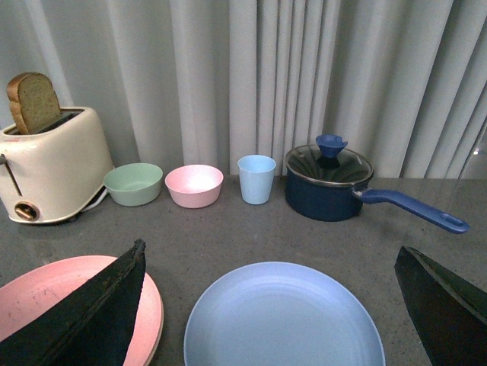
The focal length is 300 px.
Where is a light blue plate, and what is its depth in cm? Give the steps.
Location: (282, 321)
Edge pixels: (190, 313), (368, 313)
Apparent span = 368 − 190 = 178 px
Physical span ≈ 21.7 cm
Depth = focal length × physical span / apparent span = 300 × 21.7 / 178 = 36.6 cm
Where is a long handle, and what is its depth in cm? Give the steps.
Location: (415, 210)
Edge pixels: (354, 188), (469, 226)
Apparent span = √((469 − 354)² + (226 − 188)²) = 121 px
Physical span ≈ 18.0 cm
Depth = focal length × physical span / apparent span = 300 × 18.0 / 121 = 44.6 cm
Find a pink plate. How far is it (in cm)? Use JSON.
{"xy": [46, 293], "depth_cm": 40.0}
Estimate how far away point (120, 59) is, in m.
0.574
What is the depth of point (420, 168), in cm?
72.5
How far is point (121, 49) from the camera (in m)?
0.567
